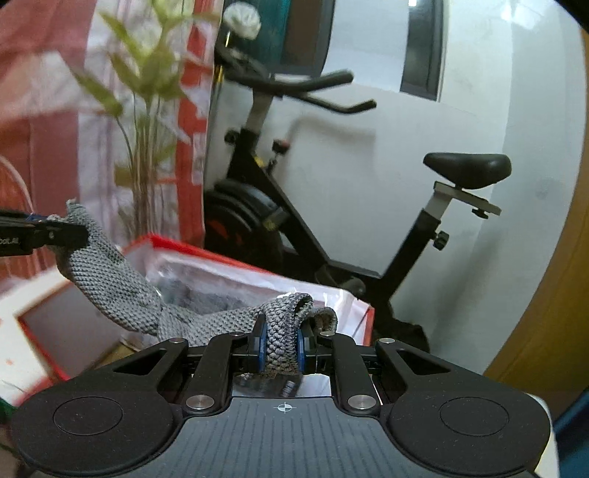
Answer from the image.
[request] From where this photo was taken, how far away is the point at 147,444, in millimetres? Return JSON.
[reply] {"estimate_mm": 42}
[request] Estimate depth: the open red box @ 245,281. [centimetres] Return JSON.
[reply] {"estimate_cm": 29.8}
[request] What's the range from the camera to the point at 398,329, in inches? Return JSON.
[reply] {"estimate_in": 40.3}
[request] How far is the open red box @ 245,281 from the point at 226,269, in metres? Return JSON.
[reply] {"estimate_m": 0.029}
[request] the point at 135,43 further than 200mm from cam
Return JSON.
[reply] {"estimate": true}
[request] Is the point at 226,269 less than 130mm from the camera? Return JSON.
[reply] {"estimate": false}
